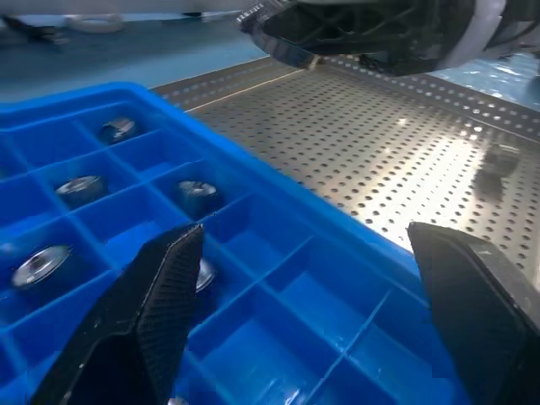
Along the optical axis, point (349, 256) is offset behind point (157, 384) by 13.6 cm.
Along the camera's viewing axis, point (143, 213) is 24.1 cm out.
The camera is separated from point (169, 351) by 7.3 cm.
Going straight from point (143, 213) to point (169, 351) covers 18.4 cm.
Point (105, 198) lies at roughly 21.5 cm from the camera.
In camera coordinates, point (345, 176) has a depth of 33.8 cm.
